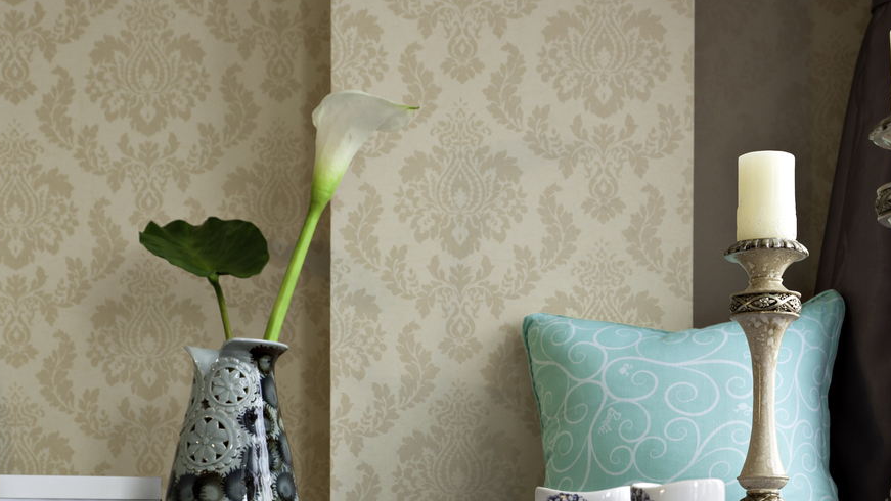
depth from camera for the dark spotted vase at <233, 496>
Around 158 cm.
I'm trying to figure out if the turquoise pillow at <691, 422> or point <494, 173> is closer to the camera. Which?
The turquoise pillow at <691, 422>.
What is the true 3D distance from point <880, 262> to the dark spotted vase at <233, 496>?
Around 75 cm.
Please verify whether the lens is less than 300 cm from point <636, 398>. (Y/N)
Y.
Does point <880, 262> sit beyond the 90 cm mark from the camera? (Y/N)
Y.
